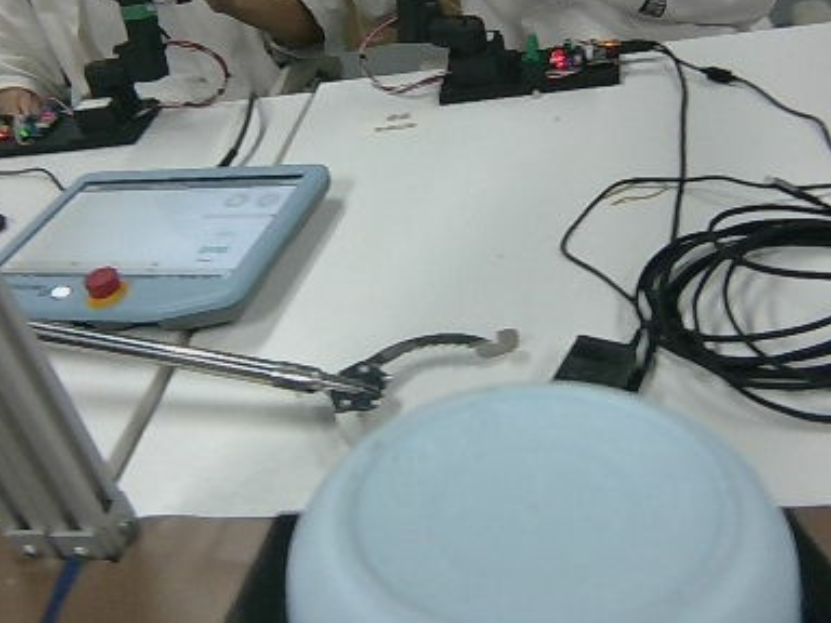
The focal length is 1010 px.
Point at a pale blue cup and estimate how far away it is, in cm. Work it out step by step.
Pixel: (542, 548)
Opposite edges: (293, 550), (793, 550)
Size in pixels = 793 - 293 = 500 px
Real size ≈ 5.9 cm
Distance from the camera = focal length · real size / size in pixels = 1010 · 5.9 / 500 = 11.9 cm
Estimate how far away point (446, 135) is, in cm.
104.8
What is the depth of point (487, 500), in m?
0.119
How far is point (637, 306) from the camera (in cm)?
76.5
